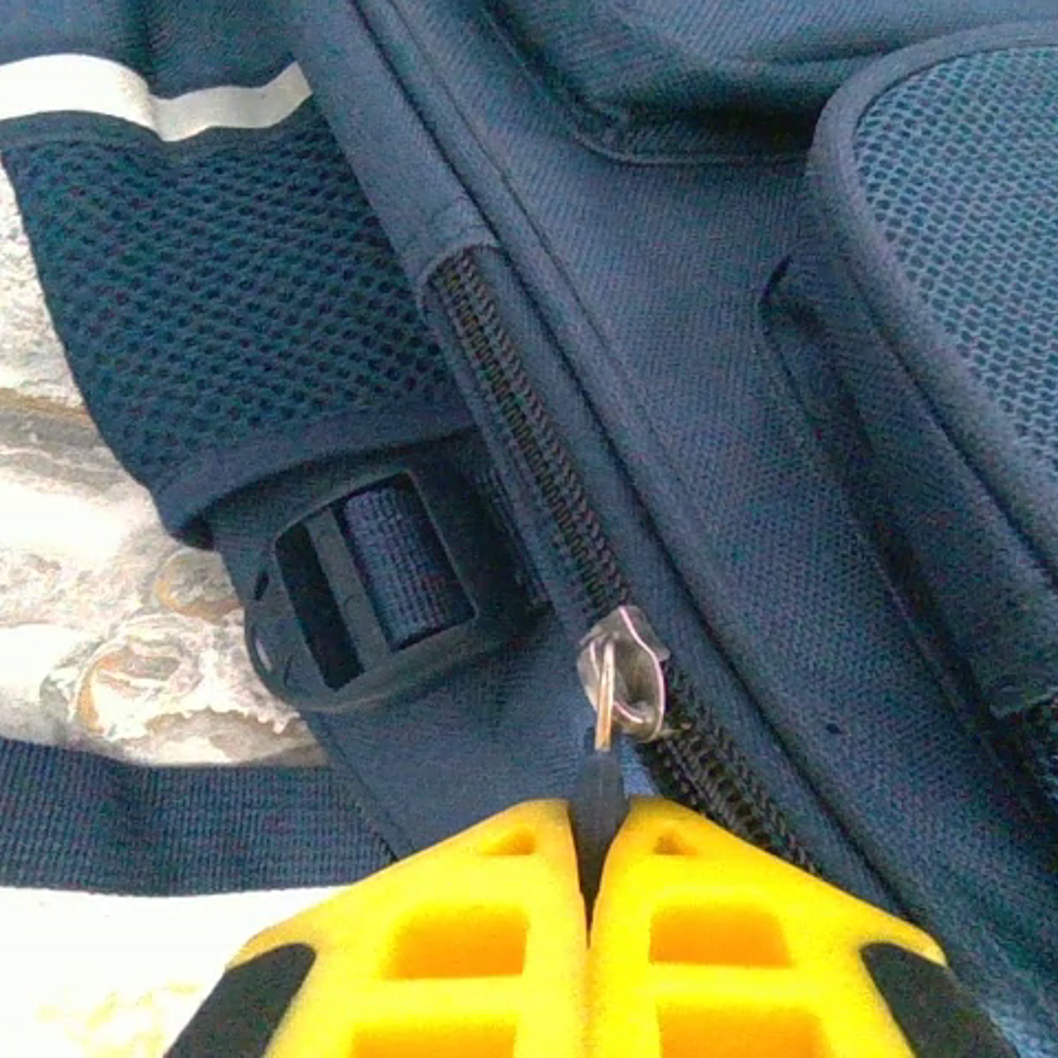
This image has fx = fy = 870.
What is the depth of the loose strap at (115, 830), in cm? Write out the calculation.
Physical size ≈ 2.3 cm
Endpoints: (108, 890), (124, 764)
Apparent size = sqrt((124 - 108)^2 + (890 - 764)^2) = 127 px
Distance from the camera = focal length * physical size / apparent size = 870 * 2.3 / 127 = 15.8 cm
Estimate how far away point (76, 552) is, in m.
0.171
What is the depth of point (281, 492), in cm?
14.2
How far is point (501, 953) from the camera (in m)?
0.070
